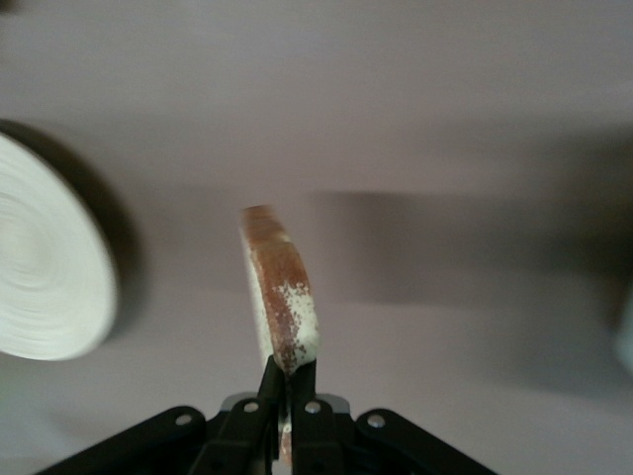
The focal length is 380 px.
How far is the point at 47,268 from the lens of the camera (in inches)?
17.07

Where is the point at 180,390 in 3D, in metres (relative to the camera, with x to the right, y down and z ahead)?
(-0.190, 0.207, 0.520)

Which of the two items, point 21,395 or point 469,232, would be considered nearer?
point 469,232

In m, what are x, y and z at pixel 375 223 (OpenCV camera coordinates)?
(0.054, -0.015, 0.368)

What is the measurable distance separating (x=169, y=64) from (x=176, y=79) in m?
0.013

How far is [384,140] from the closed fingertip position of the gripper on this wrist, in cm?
23.4

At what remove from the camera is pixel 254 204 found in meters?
0.383

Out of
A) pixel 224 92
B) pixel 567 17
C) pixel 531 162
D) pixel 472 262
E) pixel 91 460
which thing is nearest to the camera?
pixel 91 460

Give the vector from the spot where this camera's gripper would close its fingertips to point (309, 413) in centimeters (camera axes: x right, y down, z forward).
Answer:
(0.8, -0.8, -5.0)

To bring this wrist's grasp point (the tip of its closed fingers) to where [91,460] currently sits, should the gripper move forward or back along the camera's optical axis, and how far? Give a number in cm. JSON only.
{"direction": "back", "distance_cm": 7.1}

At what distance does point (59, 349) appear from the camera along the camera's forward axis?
45.3 cm

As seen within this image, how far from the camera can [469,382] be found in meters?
0.425

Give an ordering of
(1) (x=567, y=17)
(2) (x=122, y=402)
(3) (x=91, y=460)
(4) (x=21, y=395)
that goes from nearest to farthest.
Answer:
(3) (x=91, y=460)
(1) (x=567, y=17)
(2) (x=122, y=402)
(4) (x=21, y=395)

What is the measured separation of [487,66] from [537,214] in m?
0.134

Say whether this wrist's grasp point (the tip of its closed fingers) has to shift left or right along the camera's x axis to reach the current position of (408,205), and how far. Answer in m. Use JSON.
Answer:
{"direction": "right", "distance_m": 0.094}

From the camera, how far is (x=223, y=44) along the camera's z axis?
1.068 ft

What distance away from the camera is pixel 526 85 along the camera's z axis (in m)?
0.296

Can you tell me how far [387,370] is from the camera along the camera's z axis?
44.0 centimetres

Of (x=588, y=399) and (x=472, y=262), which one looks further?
(x=588, y=399)

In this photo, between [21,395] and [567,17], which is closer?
[567,17]

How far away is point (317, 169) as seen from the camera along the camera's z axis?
0.356 meters

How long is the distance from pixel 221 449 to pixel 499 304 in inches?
13.84

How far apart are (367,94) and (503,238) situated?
180mm

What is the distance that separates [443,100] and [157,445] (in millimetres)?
307

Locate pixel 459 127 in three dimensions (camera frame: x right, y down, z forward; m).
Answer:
(0.117, -0.093, 0.318)

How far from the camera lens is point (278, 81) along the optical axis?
33.0cm

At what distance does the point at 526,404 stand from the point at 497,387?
3.9cm
